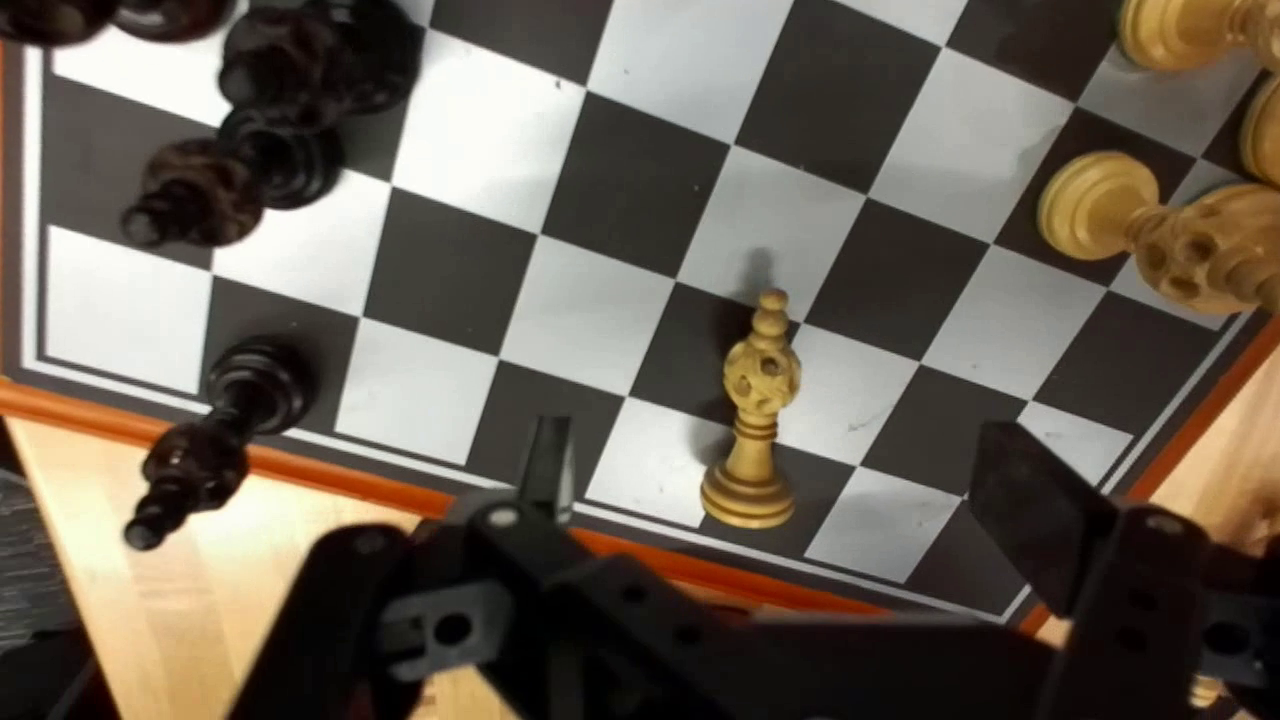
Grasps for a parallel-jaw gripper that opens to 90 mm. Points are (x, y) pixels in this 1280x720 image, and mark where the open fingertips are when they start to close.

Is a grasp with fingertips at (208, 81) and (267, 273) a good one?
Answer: Yes

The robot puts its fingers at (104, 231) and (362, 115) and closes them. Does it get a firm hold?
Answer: Yes

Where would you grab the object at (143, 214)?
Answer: [[142, 84], [293, 276]]

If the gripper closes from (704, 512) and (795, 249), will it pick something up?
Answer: Yes

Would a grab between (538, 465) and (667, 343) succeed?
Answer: No

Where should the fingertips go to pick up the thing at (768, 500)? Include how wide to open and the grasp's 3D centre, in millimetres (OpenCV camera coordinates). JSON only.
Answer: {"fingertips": [[701, 291], [807, 497]], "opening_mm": 79, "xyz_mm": [34, 12, 215]}

